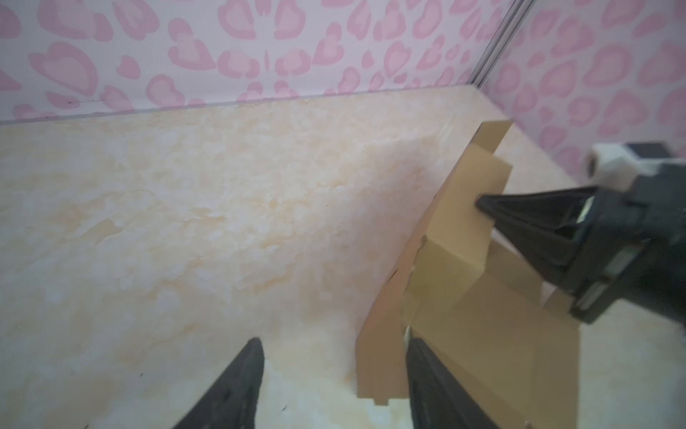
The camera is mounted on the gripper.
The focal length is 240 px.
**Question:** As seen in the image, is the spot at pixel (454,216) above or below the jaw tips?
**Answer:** above

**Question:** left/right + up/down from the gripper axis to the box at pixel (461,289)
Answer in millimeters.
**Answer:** 113 to the right, 61 down

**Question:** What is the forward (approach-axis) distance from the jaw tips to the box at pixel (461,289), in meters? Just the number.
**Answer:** 0.097

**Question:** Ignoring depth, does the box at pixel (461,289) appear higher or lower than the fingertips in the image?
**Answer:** higher

